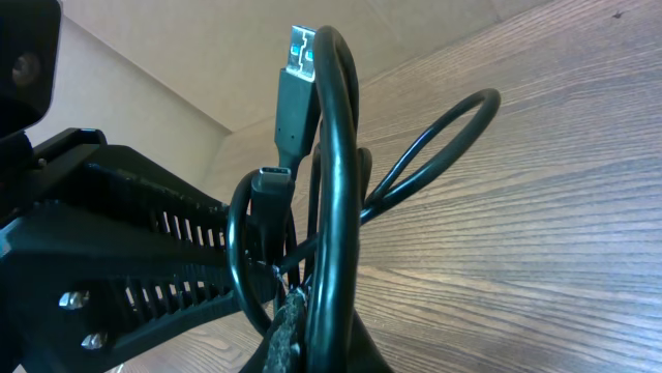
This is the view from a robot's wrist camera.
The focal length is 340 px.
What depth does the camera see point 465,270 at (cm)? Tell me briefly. Point 465,270 appears at a camera distance of 35.6 cm.
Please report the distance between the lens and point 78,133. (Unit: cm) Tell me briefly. From where the picture was taken, point 78,133 is about 14.2 cm away.
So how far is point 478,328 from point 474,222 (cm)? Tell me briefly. The estimated distance from point 474,222 to point 478,328 is 11.2 cm.
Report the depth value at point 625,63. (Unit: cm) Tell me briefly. From where the picture was taken, point 625,63 is about 34.0 cm away.
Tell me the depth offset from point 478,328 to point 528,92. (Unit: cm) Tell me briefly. Depth-wise, point 528,92 exceeds point 478,328 by 8.0 cm.
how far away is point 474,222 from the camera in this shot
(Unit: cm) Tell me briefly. Looking through the camera, point 474,222 is about 37.5 cm away.
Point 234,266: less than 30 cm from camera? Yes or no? yes
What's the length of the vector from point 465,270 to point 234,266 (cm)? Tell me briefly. The vector from point 465,270 to point 234,266 has a length of 30.8 cm.
